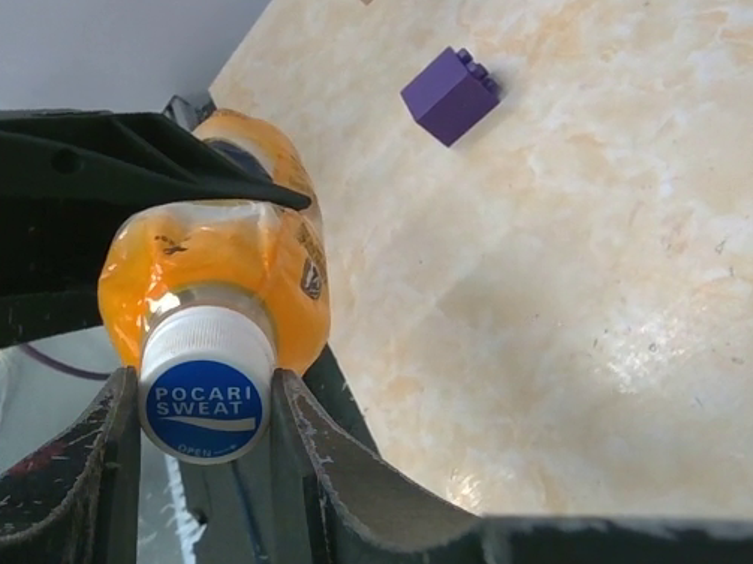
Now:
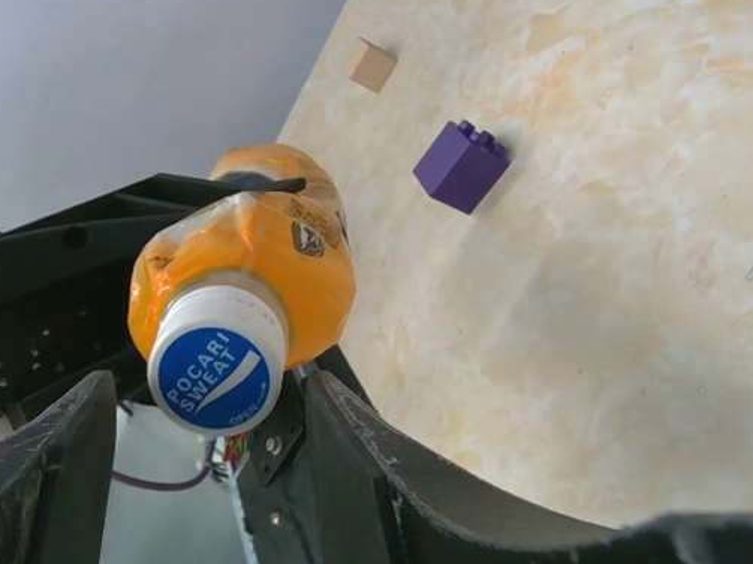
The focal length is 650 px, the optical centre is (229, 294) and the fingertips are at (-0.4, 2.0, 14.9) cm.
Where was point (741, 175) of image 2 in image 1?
[731, 151]
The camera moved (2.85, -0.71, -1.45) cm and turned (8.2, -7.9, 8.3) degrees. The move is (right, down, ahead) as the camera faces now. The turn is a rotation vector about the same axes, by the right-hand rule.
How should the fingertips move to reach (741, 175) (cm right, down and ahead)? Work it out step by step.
In image 1: (731, 151)
Lens distortion: small
With the camera's turn undone = (731, 151) rotated by (-8.2, 7.9, -8.3) degrees = (849, 151)
Disparity in x = 849 - 741 = 108 px
Pixels from centre = 849 - 229 = 620 px
Depth = (focal length · move right - pixels from centre · move ahead) / disparity = (650 · 2.85 - 620 · (-1.45)) / 108 = (1852.5 - (-899)) / 108 = 2751.5 / 108 = 25.5 cm
Right of the camera ≈ 20.4 cm
Down from the camera ≈ -4.7 cm
Offset = (right, down, depth) - fingertips = (20.4, -4.7, 25.5) - (-0.4, 2.0, 14.9) = (20.8, -6.7, 10.6) cm
If I closed now, would that point be between the fingertips? no
